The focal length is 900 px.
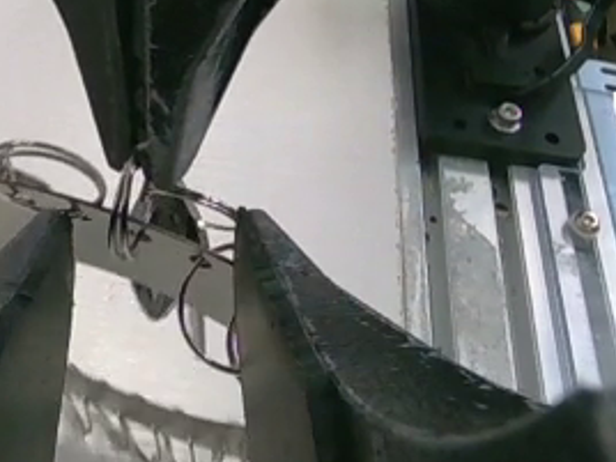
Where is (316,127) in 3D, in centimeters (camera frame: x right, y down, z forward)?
(0.3, -4.4, 38.6)

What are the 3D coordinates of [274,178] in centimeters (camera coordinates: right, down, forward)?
(-1.4, -2.1, 36.6)

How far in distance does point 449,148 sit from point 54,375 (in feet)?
0.989

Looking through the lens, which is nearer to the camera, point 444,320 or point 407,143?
point 444,320

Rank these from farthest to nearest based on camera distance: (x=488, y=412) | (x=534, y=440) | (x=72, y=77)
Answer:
(x=72, y=77) → (x=488, y=412) → (x=534, y=440)

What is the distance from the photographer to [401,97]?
411mm

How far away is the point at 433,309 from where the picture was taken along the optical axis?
35.1 cm

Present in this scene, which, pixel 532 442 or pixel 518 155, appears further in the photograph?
pixel 518 155

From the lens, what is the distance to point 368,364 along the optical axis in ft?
0.289

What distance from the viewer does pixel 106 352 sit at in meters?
0.308

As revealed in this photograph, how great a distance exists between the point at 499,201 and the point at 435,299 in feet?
0.211

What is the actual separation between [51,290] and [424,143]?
293 mm

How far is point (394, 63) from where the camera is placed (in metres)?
0.423

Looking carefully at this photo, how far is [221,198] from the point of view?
355 mm

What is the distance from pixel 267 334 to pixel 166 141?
0.139ft

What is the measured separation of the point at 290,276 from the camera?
4.41 inches

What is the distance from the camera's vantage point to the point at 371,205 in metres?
0.370

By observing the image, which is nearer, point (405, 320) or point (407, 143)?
point (405, 320)

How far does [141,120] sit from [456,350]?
0.233 m

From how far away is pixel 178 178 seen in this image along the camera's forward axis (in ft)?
0.479

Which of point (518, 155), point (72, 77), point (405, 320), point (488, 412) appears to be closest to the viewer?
point (488, 412)

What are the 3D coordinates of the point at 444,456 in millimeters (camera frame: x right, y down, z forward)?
(6, 11, 46)

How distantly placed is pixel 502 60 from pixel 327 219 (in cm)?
12.2
